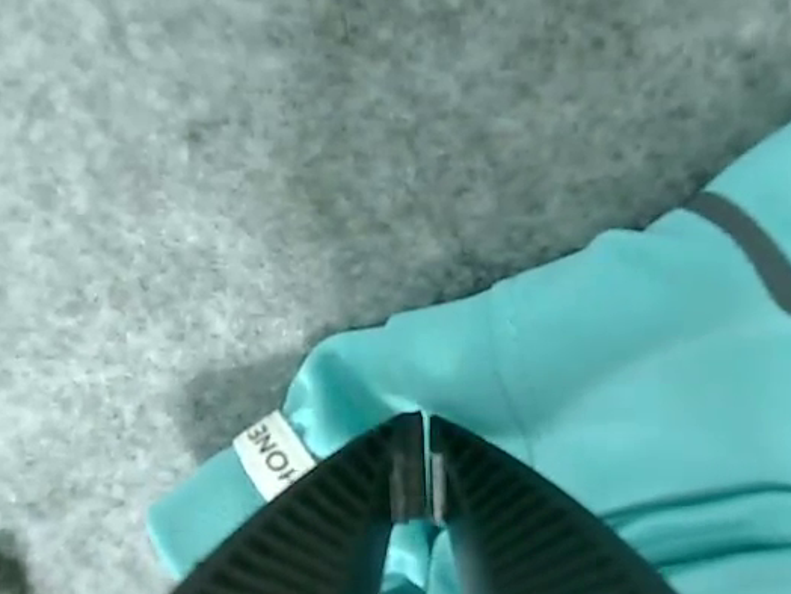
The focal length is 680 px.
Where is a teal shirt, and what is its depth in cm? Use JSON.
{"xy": [705, 390], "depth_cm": 11.9}
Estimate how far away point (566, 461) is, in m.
0.12
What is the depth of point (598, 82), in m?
0.11
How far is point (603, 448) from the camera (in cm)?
12.4
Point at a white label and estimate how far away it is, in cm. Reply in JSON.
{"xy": [270, 455], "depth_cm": 12.1}
